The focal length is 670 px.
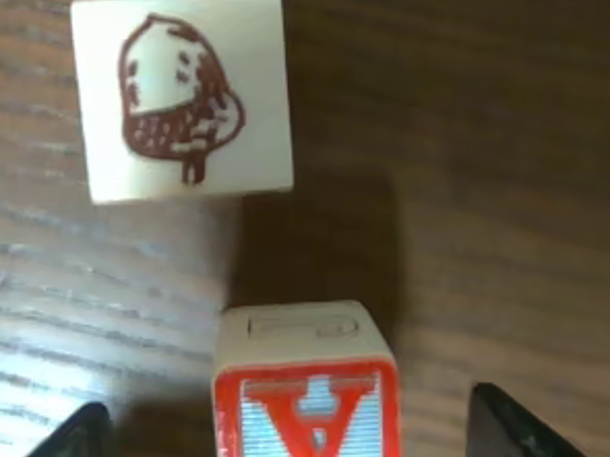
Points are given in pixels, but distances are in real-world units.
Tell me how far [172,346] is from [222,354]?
0.03m

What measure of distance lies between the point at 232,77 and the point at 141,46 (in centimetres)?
1.4

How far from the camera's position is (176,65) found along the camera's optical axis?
0.307 feet

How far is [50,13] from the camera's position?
120 mm

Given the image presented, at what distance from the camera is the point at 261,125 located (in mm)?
95

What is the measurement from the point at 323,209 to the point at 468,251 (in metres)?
0.03

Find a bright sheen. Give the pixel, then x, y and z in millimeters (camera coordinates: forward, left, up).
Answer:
(1,387), at (132, 61, -32)

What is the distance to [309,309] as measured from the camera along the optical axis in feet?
0.43

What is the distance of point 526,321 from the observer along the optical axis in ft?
0.46

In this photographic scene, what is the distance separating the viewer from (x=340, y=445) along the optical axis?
0.11 meters

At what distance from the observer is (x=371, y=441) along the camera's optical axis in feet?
0.35

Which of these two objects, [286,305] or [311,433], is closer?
[311,433]

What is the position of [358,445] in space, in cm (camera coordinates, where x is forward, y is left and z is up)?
(10.7, -0.8, -3.4)

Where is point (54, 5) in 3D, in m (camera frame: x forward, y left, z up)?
(0.120, 0.046, 0.041)

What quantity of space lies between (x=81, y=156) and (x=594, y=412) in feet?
0.39

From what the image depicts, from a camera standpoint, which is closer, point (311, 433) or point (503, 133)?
point (311, 433)

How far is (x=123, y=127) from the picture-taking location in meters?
0.10
